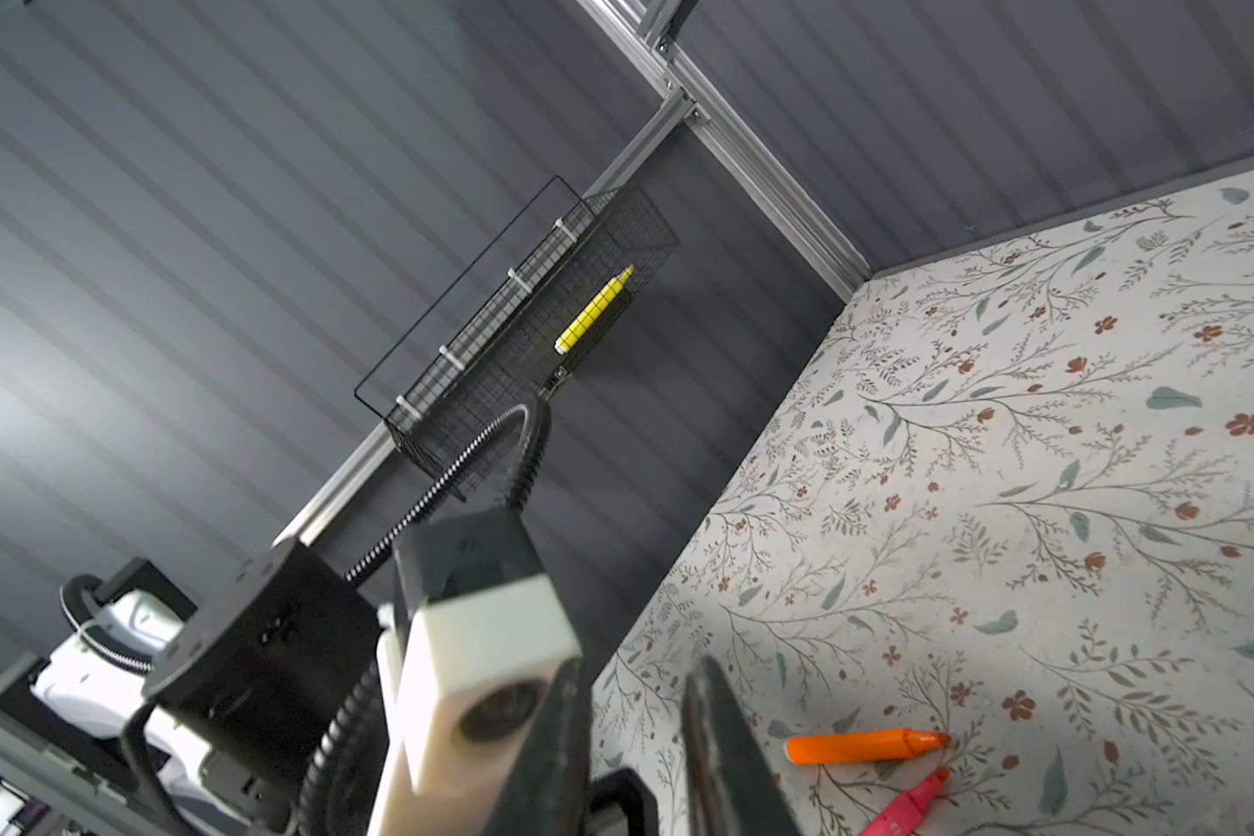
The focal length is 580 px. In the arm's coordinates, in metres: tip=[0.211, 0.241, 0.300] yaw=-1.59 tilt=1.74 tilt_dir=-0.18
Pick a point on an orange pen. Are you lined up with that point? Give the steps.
Orange pen: at (866, 747)
Going straight down, the gripper lands: below the picture
Gap right in the picture ≈ -0.062 m
Gap up in the picture ≈ 0.224 m
Picture right, in the arm's axes = (cos(yaw), sin(yaw)) = (cos(-1.59), sin(-1.59)) = (-0.019, -1.000)
Picture up, in the arm's axes = (-sin(yaw), cos(yaw)) = (1.000, -0.019)
Move = gap right × picture right + gap up × picture up = -0.062 × (-0.019, -1.000) + 0.224 × (1.000, -0.019) = (0.225, 0.058) m
Target = tip + move = (0.211, 0.241) + (0.225, 0.058) = (0.436, 0.299) m
Length of the move = √(0.225² + 0.058²) = 0.232 m
Lined up (within 0.02 m)? 0.232 ≥ 0.02, so no
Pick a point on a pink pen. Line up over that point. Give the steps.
Pink pen: at (886, 827)
Going straight down, the gripper lands: below the picture
Gap right in the picture ≈ -0.071 m
Gap up in the picture ≈ 0.181 m
Picture right, in the arm's axes = (cos(yaw), sin(yaw)) = (cos(-1.59), sin(-1.59)) = (-0.019, -1.000)
Picture up, in the arm's axes = (-sin(yaw), cos(yaw)) = (1.000, -0.019)
Move = gap right × picture right + gap up × picture up = -0.071 × (-0.019, -1.000) + 0.181 × (1.000, -0.019) = (0.182, 0.068) m
Target = tip + move = (0.211, 0.241) + (0.182, 0.068) = (0.393, 0.309) m
Length of the move = √(0.182² + 0.068²) = 0.194 m
Lined up already (within 0.02 m)? 0.194 ≥ 0.02, so no
